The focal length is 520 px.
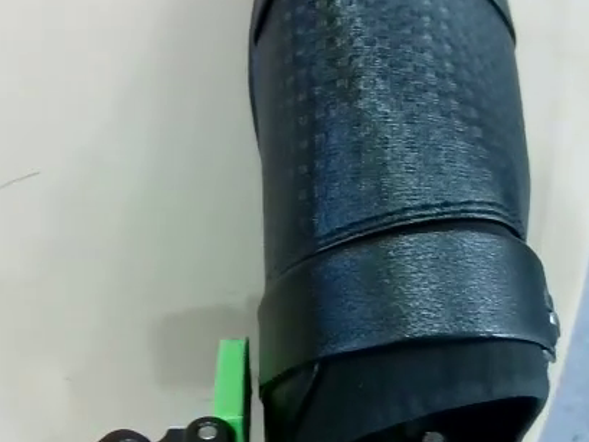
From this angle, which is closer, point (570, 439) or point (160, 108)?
point (160, 108)

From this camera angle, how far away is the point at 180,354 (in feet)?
0.621

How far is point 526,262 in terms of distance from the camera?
4.15 inches

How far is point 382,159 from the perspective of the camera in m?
0.111

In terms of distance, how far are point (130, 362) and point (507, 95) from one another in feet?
0.520

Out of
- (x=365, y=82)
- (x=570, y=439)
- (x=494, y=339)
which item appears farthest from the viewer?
(x=570, y=439)

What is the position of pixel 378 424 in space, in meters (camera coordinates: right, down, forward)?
(0.015, 0.036, 0.088)

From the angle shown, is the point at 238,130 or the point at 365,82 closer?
the point at 365,82

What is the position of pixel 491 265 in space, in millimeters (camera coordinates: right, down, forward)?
(39, 9, 100)

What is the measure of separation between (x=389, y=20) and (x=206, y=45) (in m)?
0.069

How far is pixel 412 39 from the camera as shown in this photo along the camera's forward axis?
0.396ft

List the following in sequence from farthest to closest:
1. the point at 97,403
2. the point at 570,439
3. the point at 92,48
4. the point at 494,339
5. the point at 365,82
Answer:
the point at 570,439 → the point at 97,403 → the point at 92,48 → the point at 365,82 → the point at 494,339

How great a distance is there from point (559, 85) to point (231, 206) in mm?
135

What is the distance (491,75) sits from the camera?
127 millimetres

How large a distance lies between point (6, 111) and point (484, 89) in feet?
0.502

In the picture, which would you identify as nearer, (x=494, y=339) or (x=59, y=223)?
(x=494, y=339)

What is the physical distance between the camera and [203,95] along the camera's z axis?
0.169 metres

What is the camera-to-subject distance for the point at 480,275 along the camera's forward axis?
0.321ft

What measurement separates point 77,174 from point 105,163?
0.011 metres

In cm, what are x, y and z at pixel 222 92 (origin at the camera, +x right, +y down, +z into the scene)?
(-2.4, -4.3, 17.0)

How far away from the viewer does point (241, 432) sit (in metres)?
0.105

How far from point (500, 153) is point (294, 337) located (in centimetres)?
6.4

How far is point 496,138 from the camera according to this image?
0.119 m
